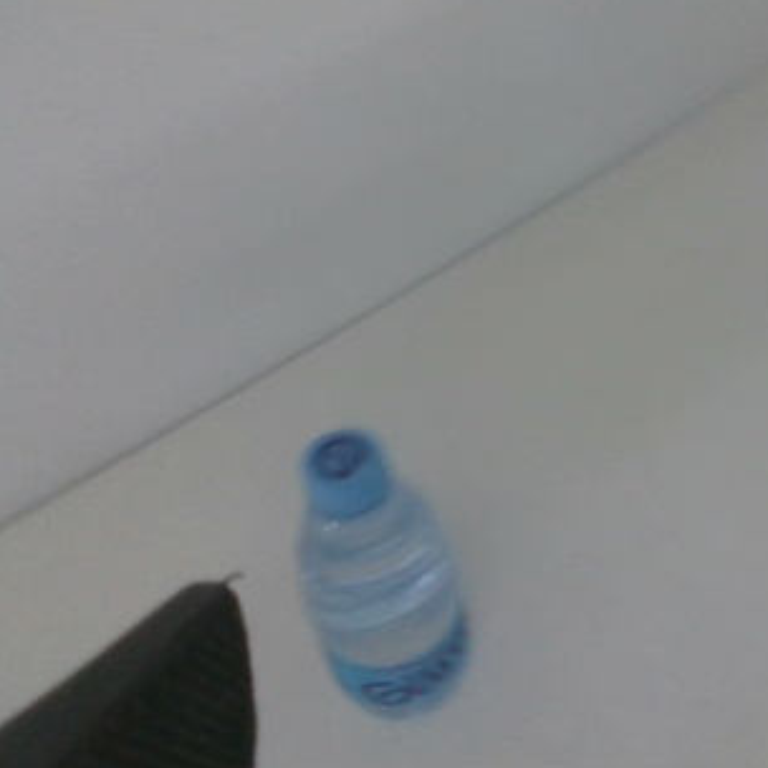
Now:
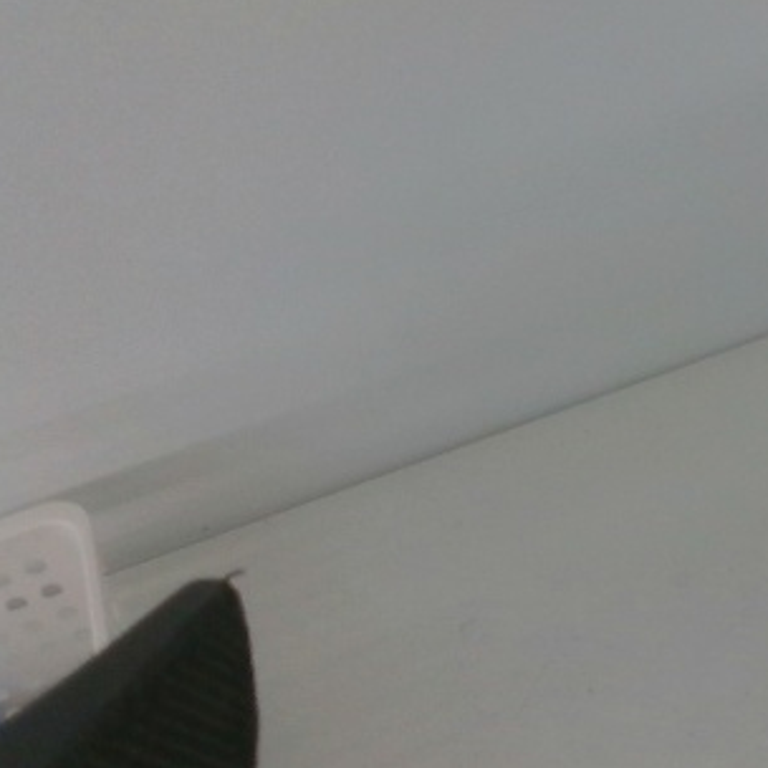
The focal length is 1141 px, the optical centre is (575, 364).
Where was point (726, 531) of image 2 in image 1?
[298, 593]
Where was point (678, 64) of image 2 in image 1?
[126, 125]
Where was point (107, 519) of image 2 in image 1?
out of view
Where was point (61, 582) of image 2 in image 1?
out of view
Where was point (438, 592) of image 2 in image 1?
out of view
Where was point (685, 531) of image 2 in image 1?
[256, 604]
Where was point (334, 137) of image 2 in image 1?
out of view
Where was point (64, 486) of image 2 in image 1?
out of view
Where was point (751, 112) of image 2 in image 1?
[227, 159]
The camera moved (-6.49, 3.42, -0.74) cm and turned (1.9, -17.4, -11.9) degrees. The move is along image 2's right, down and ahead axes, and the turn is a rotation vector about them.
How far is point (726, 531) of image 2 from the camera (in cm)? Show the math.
In image 1: (298, 593)
Lens distortion: small
Corrected for the turn = (298, 593) rotated by (-1.9, 17.4, 11.9) degrees = (603, 599)
Disparity in x = 603 - 726 = -123 px
Pixels from centre = 603 - 575 = 28 px
Depth = (focal length × move right - pixels from centre × move ahead) / disparity = (1141 × (-6.49) - 28 × (-0.74)) / (-123) = (-7405.09 - (-20.72)) / (-123) = -7384.37 / (-123) = 60.0 cm
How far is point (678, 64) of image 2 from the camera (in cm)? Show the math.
In image 1: (126, 125)
Lens distortion: small
Corrected for the turn = (126, 125) rotated by (-1.9, 17.4, 11.9) degrees = (543, 131)
Disparity in x = 543 - 678 = -135 px
Pixels from centre = 543 - 575 = -32 px
Depth = (focal length × move right - pixels from centre × move ahead) / disparity = (1141 × (-6.49) - (-32) × (-0.74)) / (-135) = (-7405.09 - 23.68) / (-135) = -7428.77 / (-135) = 55.0 cm
